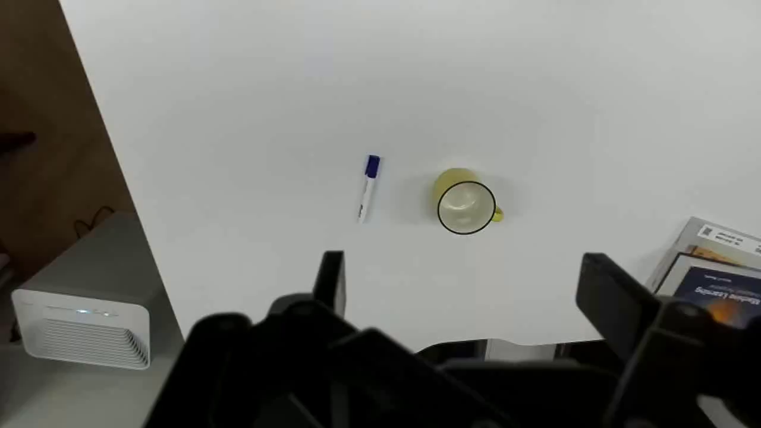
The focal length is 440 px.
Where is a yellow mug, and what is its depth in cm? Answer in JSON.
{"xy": [464, 197], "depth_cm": 79.4}
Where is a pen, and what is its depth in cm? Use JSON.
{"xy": [373, 161], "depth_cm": 75.8}
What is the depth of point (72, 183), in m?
1.537
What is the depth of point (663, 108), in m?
0.738
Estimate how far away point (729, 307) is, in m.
0.911
